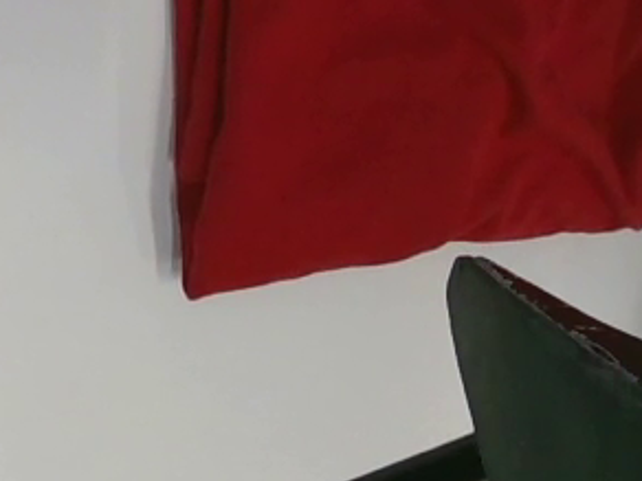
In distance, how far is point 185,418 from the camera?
0.360 metres

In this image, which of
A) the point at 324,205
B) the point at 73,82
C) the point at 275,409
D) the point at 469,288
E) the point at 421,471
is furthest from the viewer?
the point at 421,471

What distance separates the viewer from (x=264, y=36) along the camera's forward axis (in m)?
0.279

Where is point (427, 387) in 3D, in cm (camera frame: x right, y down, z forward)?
(5.0, 7.0, 44.0)

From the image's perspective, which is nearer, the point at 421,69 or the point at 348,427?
the point at 421,69

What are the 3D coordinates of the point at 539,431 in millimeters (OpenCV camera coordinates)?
(27, 24, 117)

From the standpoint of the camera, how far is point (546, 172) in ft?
1.179

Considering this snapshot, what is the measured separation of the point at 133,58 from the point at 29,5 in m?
0.040

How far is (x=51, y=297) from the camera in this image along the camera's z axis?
30.1 cm

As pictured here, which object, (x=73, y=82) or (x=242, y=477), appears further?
(x=242, y=477)

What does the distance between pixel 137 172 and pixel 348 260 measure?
9.0cm

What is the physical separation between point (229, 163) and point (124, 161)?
0.038 metres

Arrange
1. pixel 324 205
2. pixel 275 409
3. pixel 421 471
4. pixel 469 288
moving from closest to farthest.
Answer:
pixel 469 288
pixel 324 205
pixel 275 409
pixel 421 471

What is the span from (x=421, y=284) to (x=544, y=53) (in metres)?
0.123

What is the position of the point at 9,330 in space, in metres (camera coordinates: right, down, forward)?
(-0.110, 0.031, 0.296)

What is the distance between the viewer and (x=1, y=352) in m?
0.298

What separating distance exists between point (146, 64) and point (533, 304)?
0.198 meters

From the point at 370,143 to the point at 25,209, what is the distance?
124 millimetres

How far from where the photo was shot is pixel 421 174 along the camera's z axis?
0.327m

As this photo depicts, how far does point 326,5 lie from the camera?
28.6 cm

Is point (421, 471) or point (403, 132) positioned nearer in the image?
point (403, 132)

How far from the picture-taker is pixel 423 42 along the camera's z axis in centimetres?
30.7

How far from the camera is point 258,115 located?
0.288 meters
